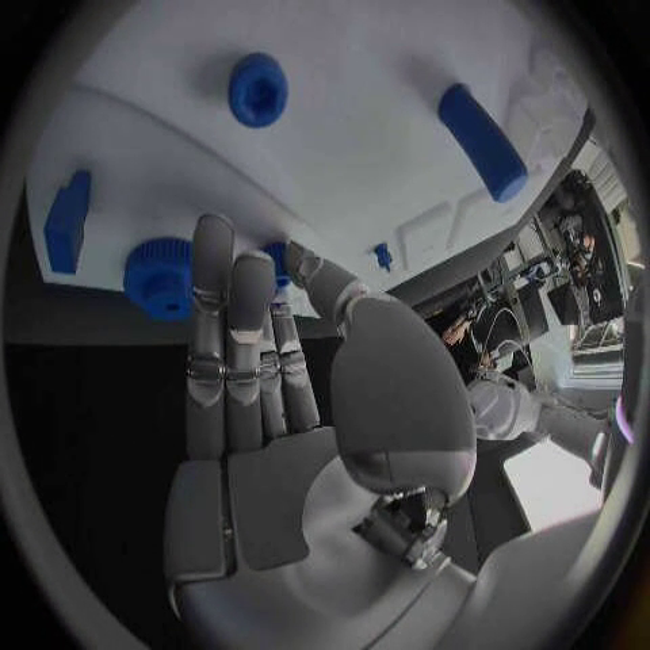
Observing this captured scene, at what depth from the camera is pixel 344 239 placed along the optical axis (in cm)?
13.5

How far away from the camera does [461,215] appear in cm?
13.6

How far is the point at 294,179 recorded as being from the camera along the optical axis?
7.6 centimetres

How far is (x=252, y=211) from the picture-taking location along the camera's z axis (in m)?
0.086

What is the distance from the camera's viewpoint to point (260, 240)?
108mm

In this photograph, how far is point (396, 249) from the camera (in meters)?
0.174

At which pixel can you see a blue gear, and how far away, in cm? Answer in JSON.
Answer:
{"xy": [156, 278], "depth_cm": 7.6}

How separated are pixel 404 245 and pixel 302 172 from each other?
12.2 cm

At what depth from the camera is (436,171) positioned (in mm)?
85

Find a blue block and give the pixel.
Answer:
(65, 218)

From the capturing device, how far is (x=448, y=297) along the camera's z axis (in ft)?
3.564

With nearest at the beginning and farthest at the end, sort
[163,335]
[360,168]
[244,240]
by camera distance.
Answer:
[360,168] → [244,240] → [163,335]

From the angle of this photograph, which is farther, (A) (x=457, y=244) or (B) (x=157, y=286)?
(A) (x=457, y=244)

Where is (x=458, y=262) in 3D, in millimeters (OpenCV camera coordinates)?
(286, -104, 305)

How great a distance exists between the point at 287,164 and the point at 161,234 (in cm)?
7.3

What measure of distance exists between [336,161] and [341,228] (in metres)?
0.050

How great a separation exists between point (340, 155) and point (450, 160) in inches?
2.87

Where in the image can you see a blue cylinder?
(482, 136)

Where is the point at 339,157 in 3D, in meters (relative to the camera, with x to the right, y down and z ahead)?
(0.009, -0.063, 0.072)
